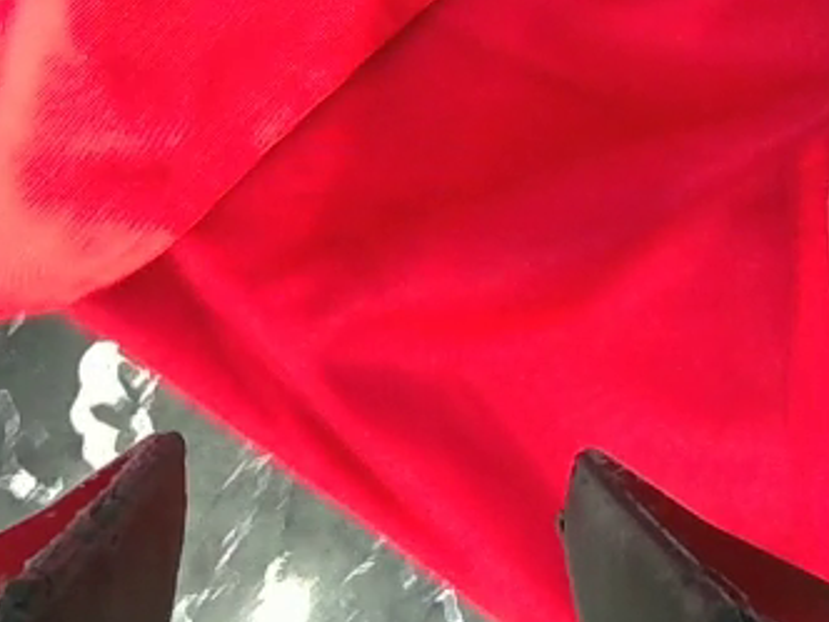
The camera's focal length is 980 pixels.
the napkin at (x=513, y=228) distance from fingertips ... 7.1 centimetres
